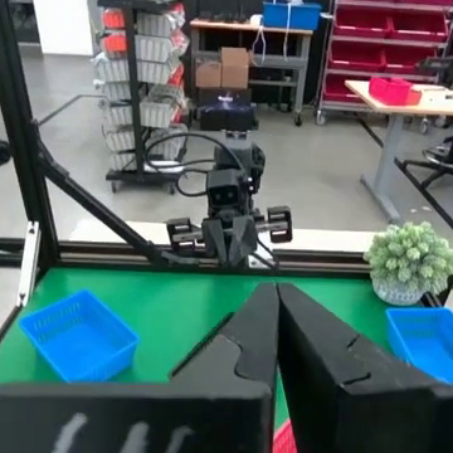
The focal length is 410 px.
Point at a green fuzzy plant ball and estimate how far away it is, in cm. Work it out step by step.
Location: (410, 256)
Edges: (405, 286), (415, 224)
Apparent size = sqrt((415 - 405)^2 + (286 - 224)^2) = 63 px
Real size: about 11.0 cm
Depth = focal length * real size / apparent size = 410 * 11.0 / 63 = 71.6 cm
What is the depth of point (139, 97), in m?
2.681
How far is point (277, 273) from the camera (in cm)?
81.2
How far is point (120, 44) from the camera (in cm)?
250.1
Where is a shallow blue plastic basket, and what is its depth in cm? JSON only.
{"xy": [83, 339], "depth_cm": 63.9}
